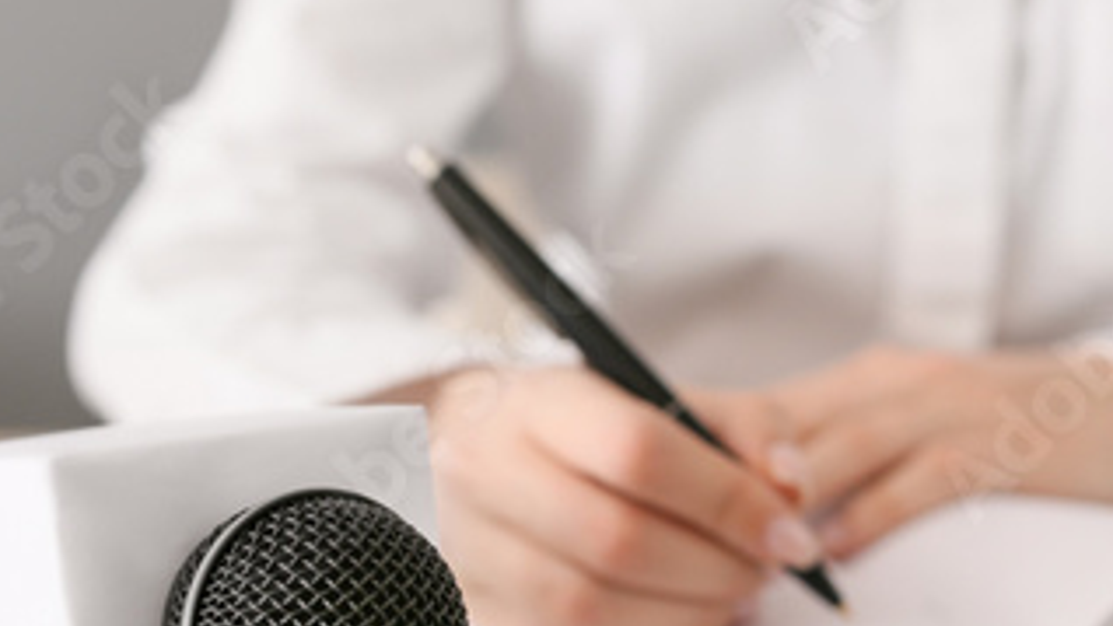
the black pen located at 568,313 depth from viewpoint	648 millimeters.
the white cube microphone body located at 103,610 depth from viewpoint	527 millimeters.
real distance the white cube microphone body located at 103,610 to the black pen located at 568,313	158 millimeters.
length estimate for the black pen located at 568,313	134 millimeters.
